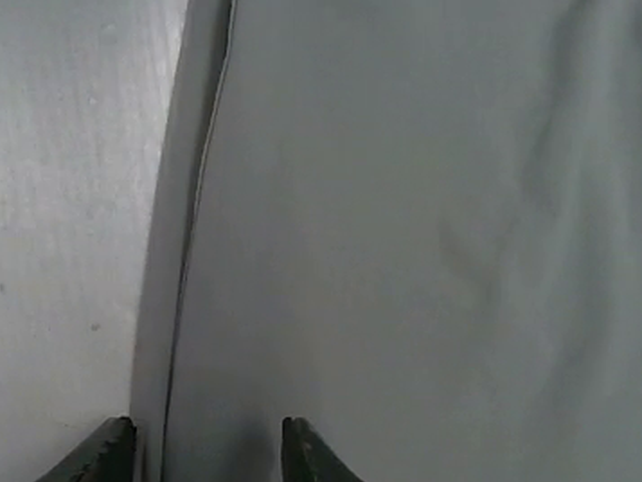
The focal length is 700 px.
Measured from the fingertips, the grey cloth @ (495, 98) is 10.8 centimeters away.
